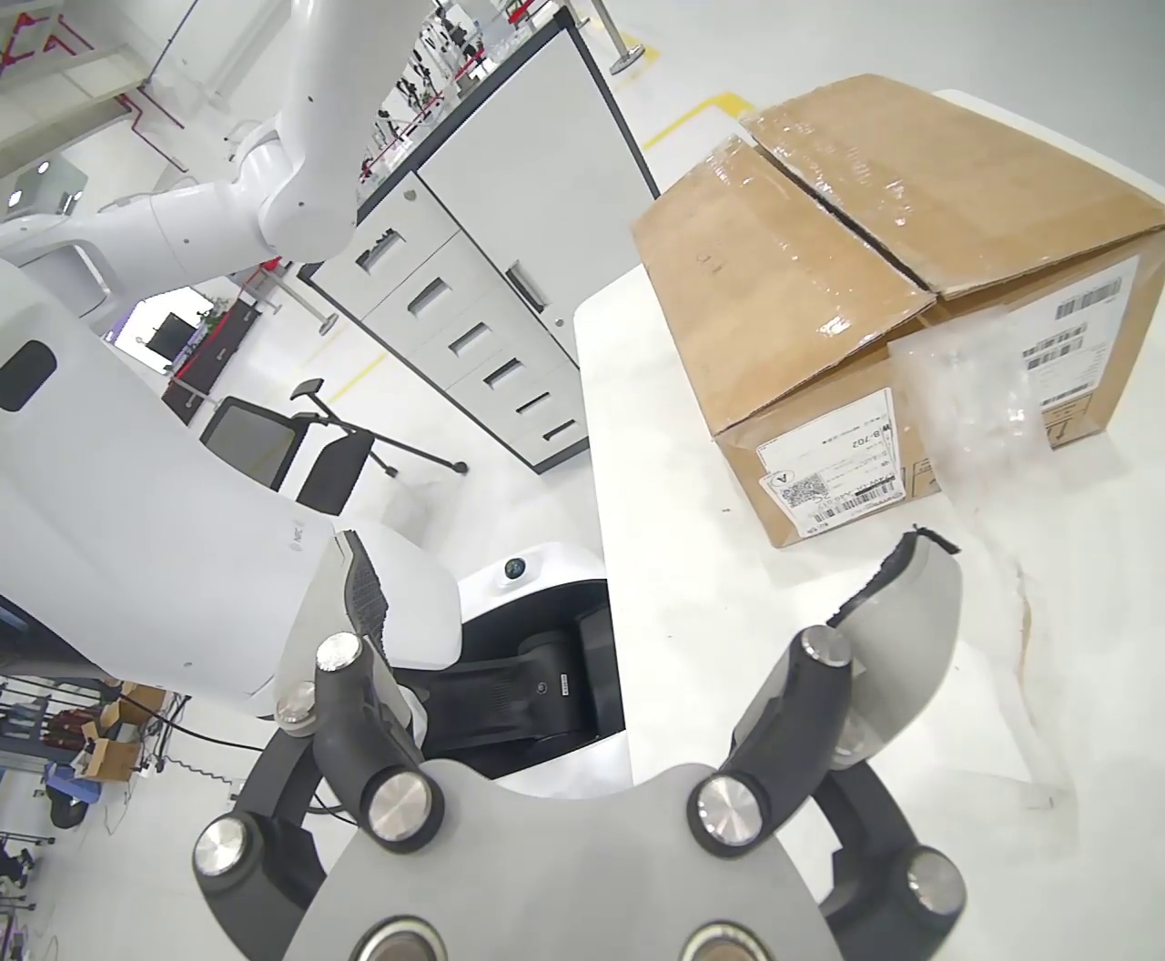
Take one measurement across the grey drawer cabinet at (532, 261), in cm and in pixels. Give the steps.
Real span ≈ 68.5 cm
Opposite edges: (425, 378), (637, 149)
Apparent span = √((637 − 425)² + (378 − 149)²) = 312 px
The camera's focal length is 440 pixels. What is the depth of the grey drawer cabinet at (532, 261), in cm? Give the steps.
Distance = focal length × real span / apparent span = 440 × 68.5 / 312 = 96.6 cm
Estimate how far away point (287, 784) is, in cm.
7.7
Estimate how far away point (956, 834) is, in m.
0.237
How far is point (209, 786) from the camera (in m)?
1.751
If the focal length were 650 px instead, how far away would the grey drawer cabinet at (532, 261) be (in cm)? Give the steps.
Distance = focal length × real span / apparent span = 650 × 68.5 / 312 = 142.7 cm
